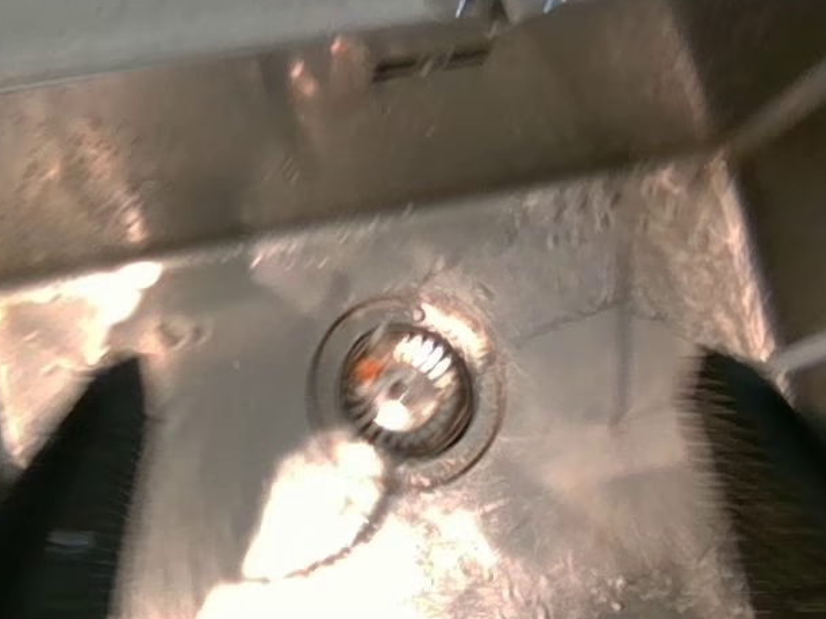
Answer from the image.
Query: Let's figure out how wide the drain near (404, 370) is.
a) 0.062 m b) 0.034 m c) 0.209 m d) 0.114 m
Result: d
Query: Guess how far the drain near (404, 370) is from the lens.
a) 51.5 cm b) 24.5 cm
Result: a
